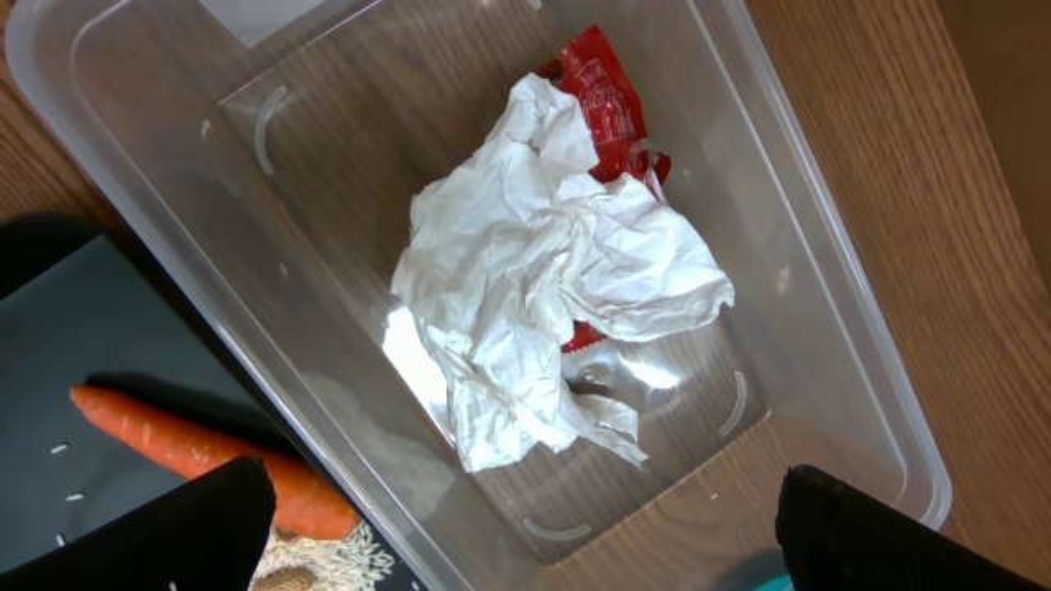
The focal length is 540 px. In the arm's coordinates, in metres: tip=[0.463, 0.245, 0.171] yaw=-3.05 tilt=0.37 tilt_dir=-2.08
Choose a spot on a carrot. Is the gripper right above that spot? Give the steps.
Carrot: pixel (188, 448)
Going straight down, the gripper lands at: (457, 326)
Offset right in the image ≈ -0.115 m
Offset up in the image ≈ -0.055 m
Image right, in the arm's axes = (cos(yaw), sin(yaw)) = (cos(-3.05), sin(-3.05)) = (-0.996, -0.091)
Image up, in the arm's axes = (-sin(yaw), cos(yaw)) = (0.091, -0.996)
Move = offset right * image right + offset up * image up = -0.115 * (-0.996, -0.091) + (-0.055) * (0.091, -0.996) = (0.110, 0.065) m
Goal = tip + move = (0.463, 0.245) + (0.110, 0.065) = (0.573, 0.310) m
Distance to move = sqrt(0.110^2 + 0.065^2) = 0.128 m
Lined up (within 0.02 m)? 0.128 >= 0.02, so no
